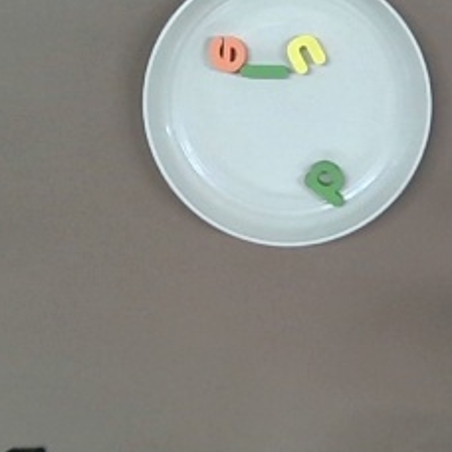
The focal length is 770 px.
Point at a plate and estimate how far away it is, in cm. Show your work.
Pixel: (290, 159)
Edge pixels: (143, 104), (431, 104)
Size in the image = 431 - 143 = 288 px
Actual size ≈ 19.9 cm
Distance from the camera = focal length · actual size / size in the image = 770 · 19.9 / 288 = 53.2 cm
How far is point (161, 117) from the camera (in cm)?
54.2
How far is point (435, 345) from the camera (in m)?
0.612
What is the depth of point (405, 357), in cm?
61.5
